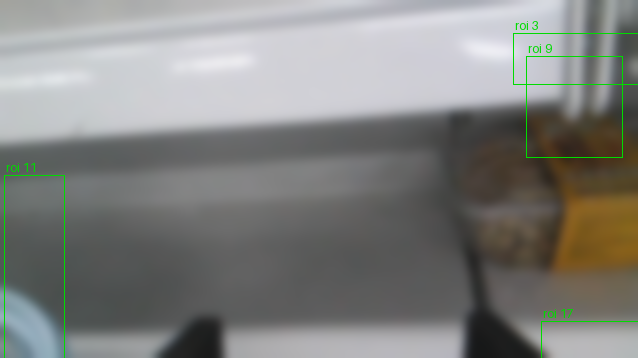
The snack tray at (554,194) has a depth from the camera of 418mm.
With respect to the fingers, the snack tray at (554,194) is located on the right.
